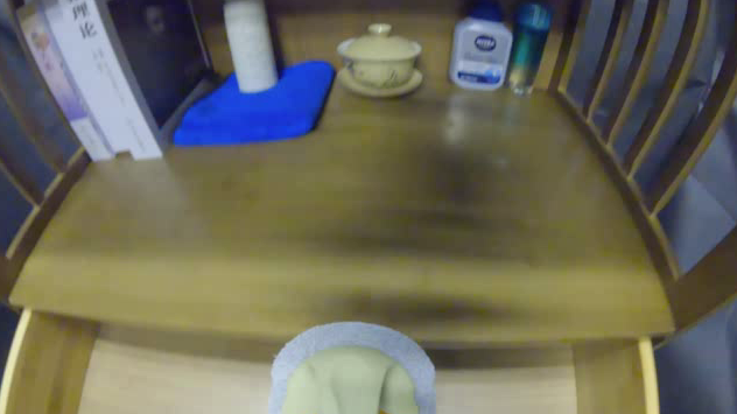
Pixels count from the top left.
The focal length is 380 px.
Do you think the cream lidded teacup located at <379, 60> or the brown wooden worktop located at <355, 231> is closer to the camera? Reply in plain English.
Answer:
The brown wooden worktop is closer.
distance from camera to the white pump bottle located at <248, 27>? Reply in plain English.
Answer:
Roughly 33.3 centimetres.
Depth of the pale cream drawer handle located at <349, 394> from the viewer? Reply in plain English.
Answer:
The depth is 12.5 centimetres.
From this vantage point, how far off is the blue cloth located at <261, 109>? Reply in plain English.
Answer:
Looks like 33.6 centimetres.
Would you say the point at <643, 310> or the point at <582, 387> is farther from the camera? Reply in plain English.
Answer:
My answer is the point at <582, 387>.
Find the real distance, not the image one, between the blue cloth located at <261, 109> and the brown wooden worktop located at <355, 231>. Reply in plain English.
Answer:
They're about 18.0 centimetres apart.
need distance the cream lidded teacup located at <379, 60> to the point at <643, 310>
Reply in plain English.
Answer:
Straight line: 32.6 centimetres.
Checking: how far is the point at <398, 207> from my camera right now? Reply in plain English.
Answer:
Close to 26.5 centimetres.
